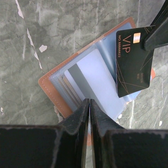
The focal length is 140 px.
Q: Which lies at the greater depth: the table at column 6, row 52 or the striped card at column 94, row 75?
A: The striped card
Q: Which lies at the greater depth: point column 120, row 95 or the open card holder at column 47, row 82?
A: Point column 120, row 95
Q: Which lies at the greater depth: point column 104, row 68 or point column 6, row 22?
A: Point column 104, row 68
Q: Let me know the depth of point column 130, row 38. Measure in centimetres. No need to be exact. Write numbers in words.
A: Fifteen centimetres
Q: How far is point column 42, row 118 from me, looking through this camera (centimetres)? No need to be exact. Write numbers in words.
A: Fifteen centimetres
Q: Tell me the distance from the viewpoint to point column 70, row 6. Measure in centimetres. No need to be exact. Write numbers in words.
A: Sixteen centimetres
Q: Work out how far point column 138, row 52 is from the camera's viewpoint. Measure in centimetres. No need to be exact. Write numbers in words.
A: Sixteen centimetres
Q: How far does point column 138, row 52 sit from the table at column 6, row 52 (centimetres)? No need to be exact. Write numbers in words.
A: Fourteen centimetres
